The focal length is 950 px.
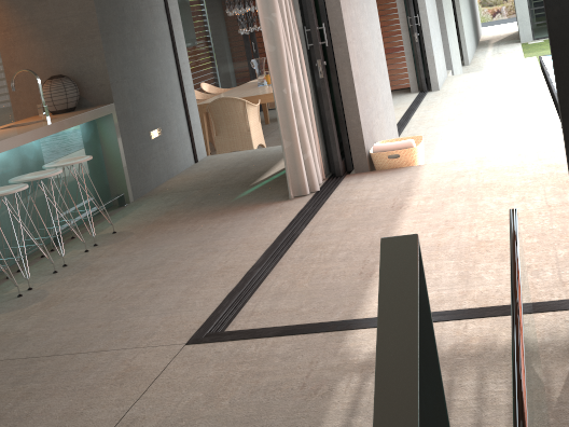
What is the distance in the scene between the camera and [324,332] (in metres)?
4.29

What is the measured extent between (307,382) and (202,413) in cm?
43

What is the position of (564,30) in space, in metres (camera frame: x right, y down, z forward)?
(1.07, -0.70, 3.61)

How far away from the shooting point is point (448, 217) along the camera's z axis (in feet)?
19.7

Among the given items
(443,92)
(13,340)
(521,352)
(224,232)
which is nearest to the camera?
(521,352)

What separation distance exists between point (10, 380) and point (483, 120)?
8.43 meters

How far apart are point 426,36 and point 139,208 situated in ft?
29.1

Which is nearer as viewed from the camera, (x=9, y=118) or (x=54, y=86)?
(x=54, y=86)

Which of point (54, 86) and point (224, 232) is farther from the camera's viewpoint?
point (54, 86)

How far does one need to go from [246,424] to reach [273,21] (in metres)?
4.26

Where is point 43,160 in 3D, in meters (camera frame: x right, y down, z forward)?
(-1.88, -0.42, 7.41)

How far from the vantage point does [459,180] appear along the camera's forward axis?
7.03 m

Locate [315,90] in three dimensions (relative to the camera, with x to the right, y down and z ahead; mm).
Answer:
(261, -1047, 8022)

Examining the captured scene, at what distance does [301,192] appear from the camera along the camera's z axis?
7.39 meters

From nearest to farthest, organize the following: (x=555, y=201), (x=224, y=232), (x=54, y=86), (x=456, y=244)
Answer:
(x=456, y=244)
(x=555, y=201)
(x=224, y=232)
(x=54, y=86)

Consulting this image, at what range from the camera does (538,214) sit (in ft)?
18.7

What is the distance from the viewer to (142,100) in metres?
9.04

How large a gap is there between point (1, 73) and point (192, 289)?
14.8 feet

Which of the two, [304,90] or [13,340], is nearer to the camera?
[13,340]

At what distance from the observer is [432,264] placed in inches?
200

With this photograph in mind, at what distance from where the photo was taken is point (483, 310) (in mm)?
4202

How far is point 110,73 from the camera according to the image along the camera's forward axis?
8393 millimetres

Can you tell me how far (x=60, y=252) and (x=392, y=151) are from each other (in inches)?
111
